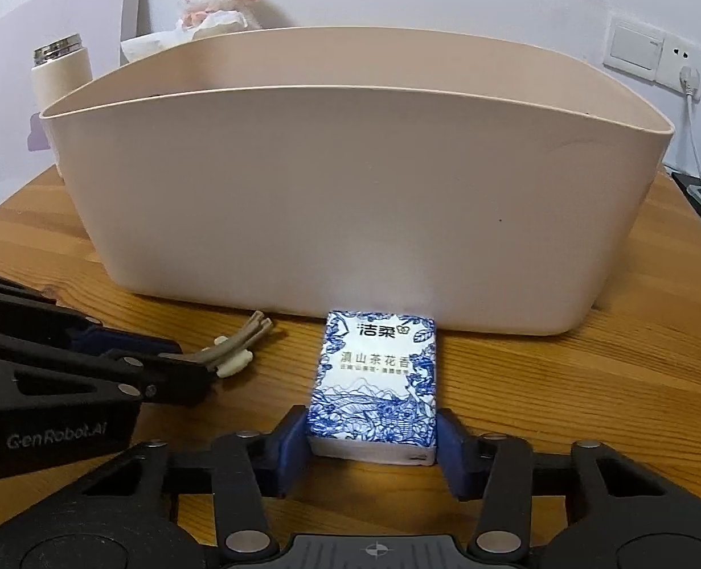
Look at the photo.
[request] Which is nearer to us in this shot, the point at column 315, row 237 or the point at column 451, row 7?
[reply] point at column 315, row 237
[request] Which is nearer to us in this shot, the point at column 401, row 61 or the point at column 535, row 338?
[reply] point at column 535, row 338
[request] Which is nearer to us in this shot, the point at column 334, row 352 or the point at column 522, row 376?
[reply] point at column 334, row 352
[request] Could you estimate how far the point at column 533, row 225 is from the camera (millimetres)?
[reply] 145
